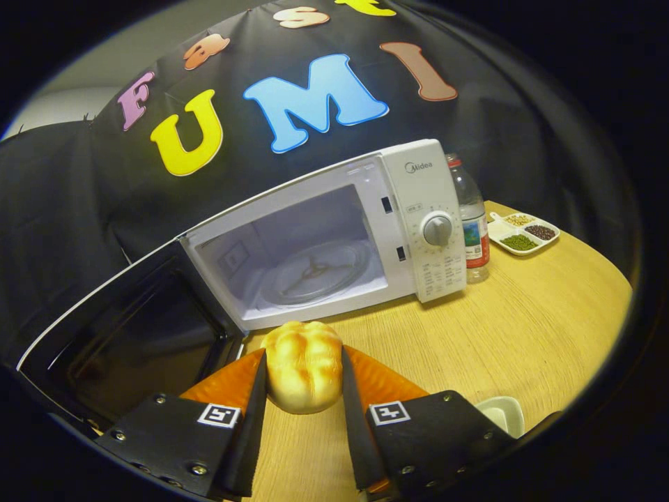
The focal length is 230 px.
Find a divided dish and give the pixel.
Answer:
(523, 233)

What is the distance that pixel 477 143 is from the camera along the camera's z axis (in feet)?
1.62

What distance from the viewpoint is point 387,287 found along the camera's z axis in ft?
1.08

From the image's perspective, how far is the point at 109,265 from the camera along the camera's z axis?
0.59m

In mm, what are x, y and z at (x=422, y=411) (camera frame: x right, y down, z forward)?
(35, 65, 58)

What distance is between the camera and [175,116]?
50.4 centimetres

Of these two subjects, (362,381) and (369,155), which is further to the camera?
(369,155)

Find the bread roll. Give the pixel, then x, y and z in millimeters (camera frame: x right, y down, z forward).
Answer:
[303,370], at (-15, 76, 110)

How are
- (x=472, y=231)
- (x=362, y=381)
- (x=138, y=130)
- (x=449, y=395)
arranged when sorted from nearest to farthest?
(x=449, y=395), (x=362, y=381), (x=472, y=231), (x=138, y=130)

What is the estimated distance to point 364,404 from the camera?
2.89 inches

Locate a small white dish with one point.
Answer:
(505,411)

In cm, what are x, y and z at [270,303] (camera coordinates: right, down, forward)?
(-11.1, 10.6, 38.0)

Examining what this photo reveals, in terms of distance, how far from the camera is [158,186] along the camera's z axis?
602mm

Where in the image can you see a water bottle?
(472,224)

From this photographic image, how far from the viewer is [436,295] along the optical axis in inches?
12.26

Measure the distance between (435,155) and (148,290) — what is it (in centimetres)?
39.3

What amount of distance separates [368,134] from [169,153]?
64.4cm

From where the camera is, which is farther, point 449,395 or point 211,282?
point 211,282

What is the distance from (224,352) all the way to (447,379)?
32.1 cm

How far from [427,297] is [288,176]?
491mm

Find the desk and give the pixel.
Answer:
(550, 327)

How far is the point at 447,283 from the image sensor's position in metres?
0.30
